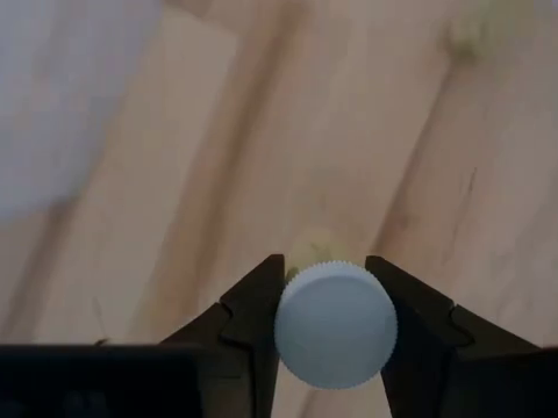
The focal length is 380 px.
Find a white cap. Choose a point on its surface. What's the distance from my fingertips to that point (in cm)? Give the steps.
Where the fingertips would meet: pixel (329, 278), depth ≈ 11.0 cm
White cap: pixel (335, 323), depth ≈ 7.7 cm
Ahead = object depth - fingertip depth = 7.7 - 11.0 = -3.3 cm
Right of the fingertips ≈ -0.2 cm
Down from the fingertips ≈ 0.4 cm
Distance = √(ahead² + right² + down²) = √((-3.3)² + (-0.2)² + 0.4²) = 3.3 cm
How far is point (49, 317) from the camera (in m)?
0.18
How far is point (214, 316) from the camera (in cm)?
7.0
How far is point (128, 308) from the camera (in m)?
0.18
